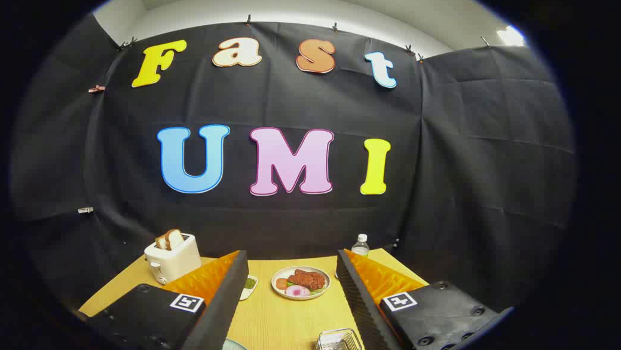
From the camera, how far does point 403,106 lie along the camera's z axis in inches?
37.92

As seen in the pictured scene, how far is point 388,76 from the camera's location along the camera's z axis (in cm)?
91.2

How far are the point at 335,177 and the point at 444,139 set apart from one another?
2.253ft

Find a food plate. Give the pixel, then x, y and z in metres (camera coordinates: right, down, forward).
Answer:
(300,282), at (-0.026, 0.430, 0.592)

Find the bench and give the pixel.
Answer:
(284, 327)

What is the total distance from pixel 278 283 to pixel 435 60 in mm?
1628

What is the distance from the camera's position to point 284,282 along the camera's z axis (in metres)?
0.605

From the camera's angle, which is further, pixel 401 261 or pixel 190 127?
pixel 401 261

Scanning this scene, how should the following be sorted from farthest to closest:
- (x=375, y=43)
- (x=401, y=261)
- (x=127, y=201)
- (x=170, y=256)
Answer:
(x=401, y=261) → (x=375, y=43) → (x=127, y=201) → (x=170, y=256)

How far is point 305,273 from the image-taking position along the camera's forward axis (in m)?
0.650

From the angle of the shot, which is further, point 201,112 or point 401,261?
point 401,261

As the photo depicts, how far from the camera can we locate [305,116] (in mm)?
809

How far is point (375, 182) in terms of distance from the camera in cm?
96.1

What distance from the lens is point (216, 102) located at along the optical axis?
0.695 meters

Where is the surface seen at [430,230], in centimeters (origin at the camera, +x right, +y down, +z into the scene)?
(69.4, 35.8, 92.8)

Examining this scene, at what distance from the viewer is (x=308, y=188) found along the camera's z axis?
85.2cm

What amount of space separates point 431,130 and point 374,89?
440 mm

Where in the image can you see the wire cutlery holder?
[336,346]

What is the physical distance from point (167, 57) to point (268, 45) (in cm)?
50.8

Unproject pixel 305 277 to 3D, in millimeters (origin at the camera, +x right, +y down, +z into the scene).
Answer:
(-12, 419, 614)
